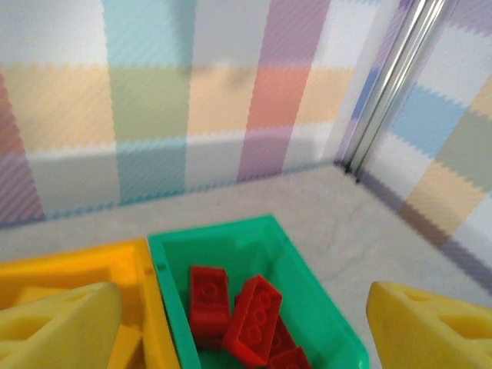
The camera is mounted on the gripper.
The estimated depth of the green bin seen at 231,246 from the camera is 28.7 cm.
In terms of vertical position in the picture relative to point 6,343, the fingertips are further up.
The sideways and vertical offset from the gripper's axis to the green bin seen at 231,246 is 1.0 cm left and 10.5 cm down.
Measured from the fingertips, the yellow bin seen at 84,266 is 18.2 cm away.
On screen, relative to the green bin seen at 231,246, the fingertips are lower.
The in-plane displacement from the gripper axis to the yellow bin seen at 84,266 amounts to 11.9 cm left and 8.3 cm down.
